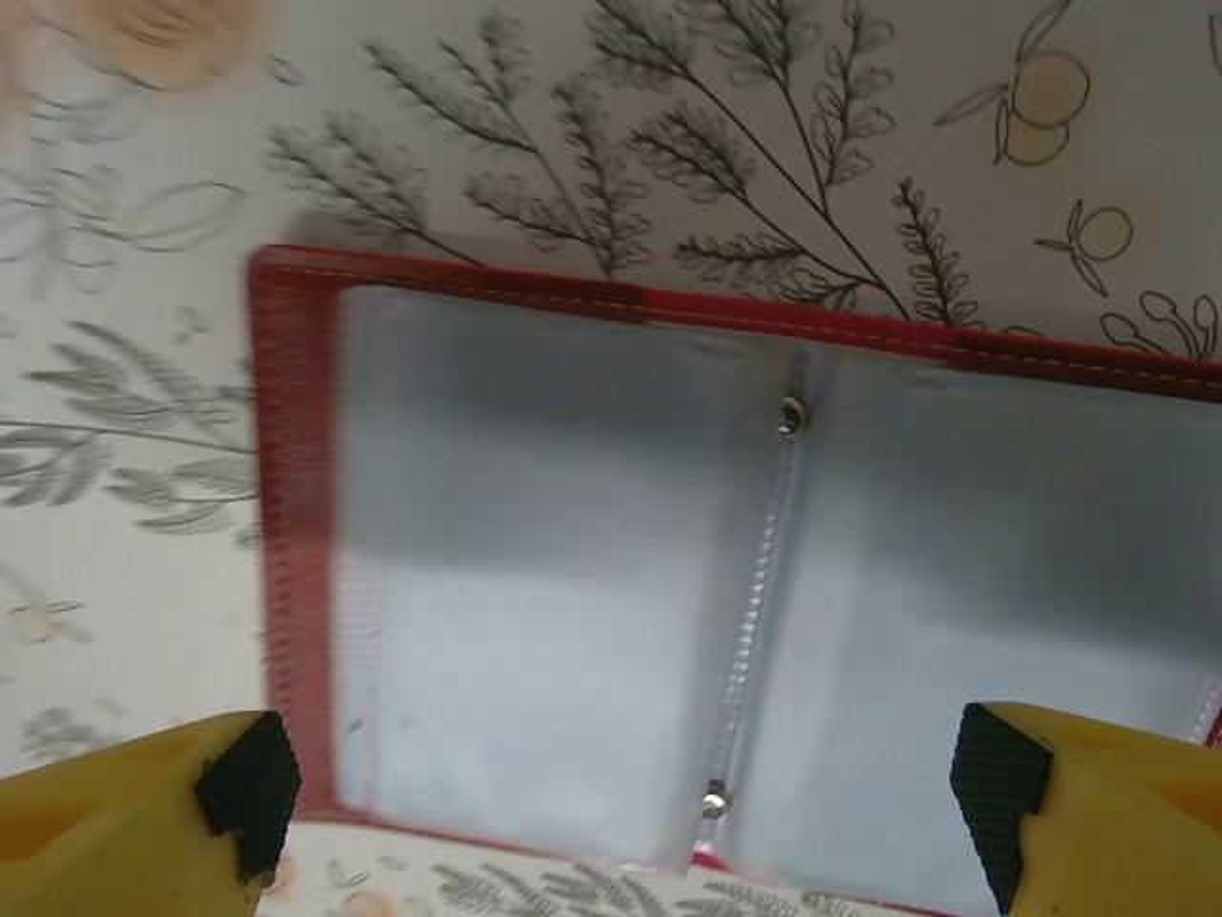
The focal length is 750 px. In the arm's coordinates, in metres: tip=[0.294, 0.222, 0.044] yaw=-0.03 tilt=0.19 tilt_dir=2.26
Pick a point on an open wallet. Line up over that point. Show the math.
Open wallet: at (556, 575)
Going straight down, the gripper lands at: (643, 638)
Error right in the image ≈ -0.013 m
Error up in the image ≈ 0.010 m
Image right, in the arm's axes = (cos(yaw), sin(yaw)) = (cos(-0.03), sin(-0.03)) = (1.000, -0.030)
Image up, in the arm's axes = (-sin(yaw), cos(yaw)) = (0.030, 1.000)
Move = error right × image right + error up × image up = -0.013 × (1.000, -0.030) + 0.010 × (0.030, 1.000) = (-0.013, 0.010) m
Goal = tip + move = (0.294, 0.222) + (-0.013, 0.010) = (0.281, 0.232) m
Distance to move = √((-0.013)² + 0.010²) = 0.016 m
Already lined up (within 0.02 m)? 0.016 < 0.02, so yes
